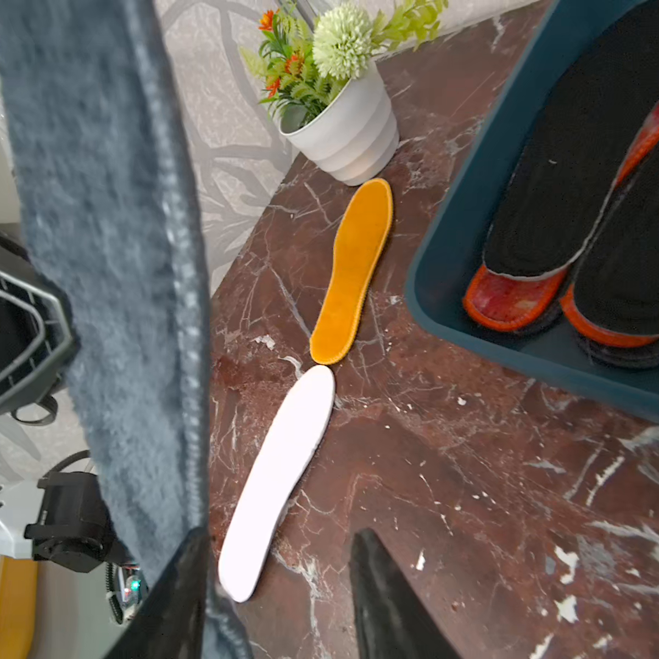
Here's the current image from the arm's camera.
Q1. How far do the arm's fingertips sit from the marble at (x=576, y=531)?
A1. About 21.7 cm straight-line.

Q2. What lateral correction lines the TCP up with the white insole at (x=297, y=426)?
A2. From here, 2.0 cm right.

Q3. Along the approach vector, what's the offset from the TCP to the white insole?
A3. Roughly 24.6 cm.

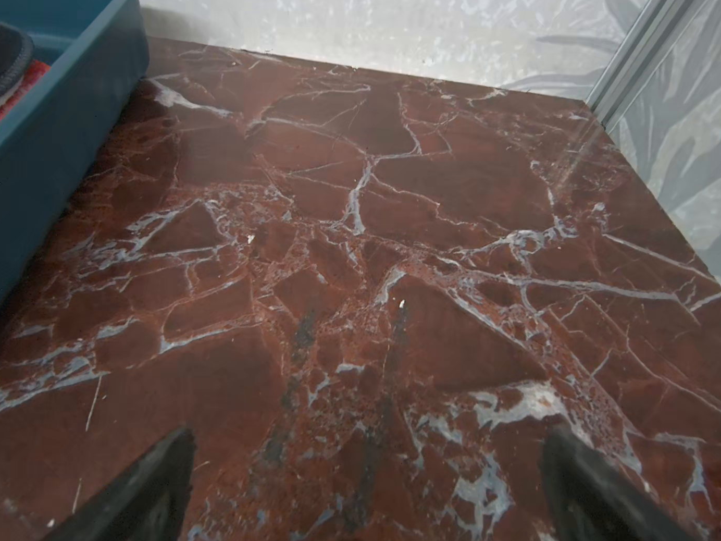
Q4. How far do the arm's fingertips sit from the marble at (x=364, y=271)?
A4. About 13.0 cm straight-line.

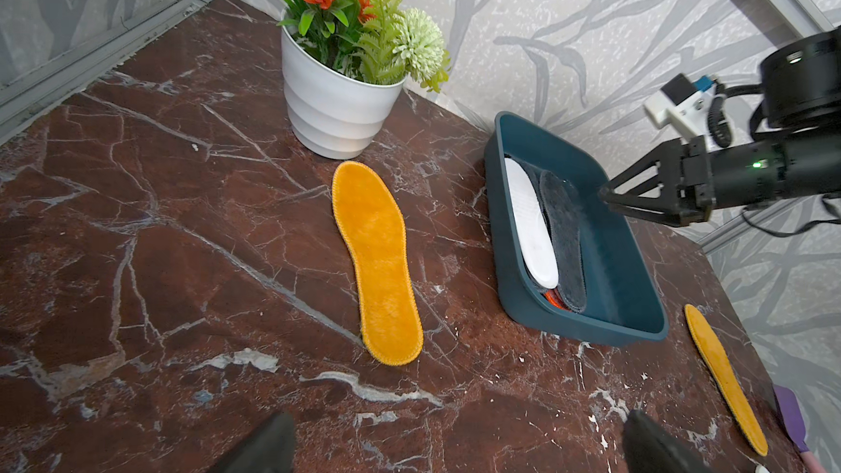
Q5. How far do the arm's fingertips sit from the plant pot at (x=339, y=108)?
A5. About 32.2 cm straight-line.

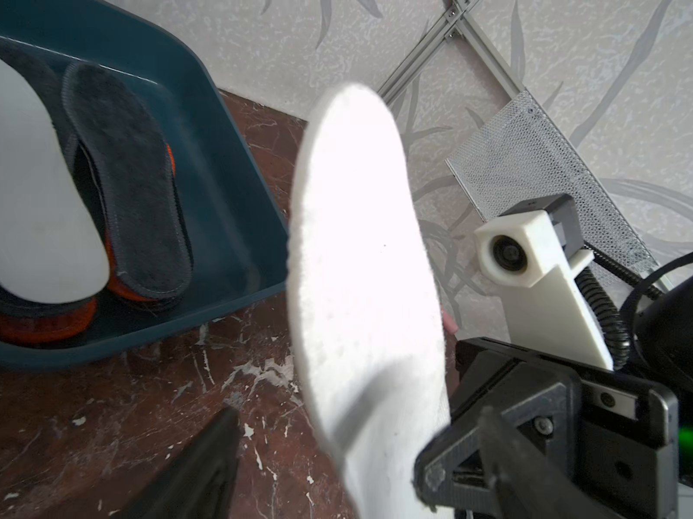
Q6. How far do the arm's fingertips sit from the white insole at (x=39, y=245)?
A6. About 24.4 cm straight-line.

